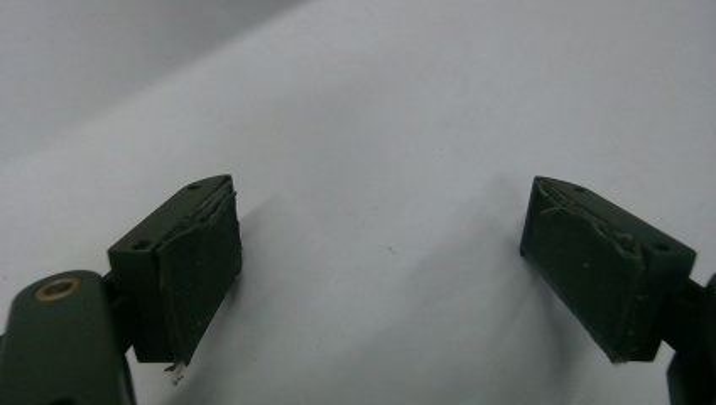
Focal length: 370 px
For pixel x=477, y=27 versus pixel x=14, y=166, the deeper object is pixel x=477, y=27.
Comparing pixel x=686, y=375 with pixel x=477, y=225, the nearer to the camera is pixel x=686, y=375.
Seen from the camera, pixel x=488, y=137 lies at a depth of 0.122 m.
The camera is separated from pixel x=345, y=287 by 0.100 m.
From where the picture was taken, pixel x=683, y=188 is about 0.116 m away.
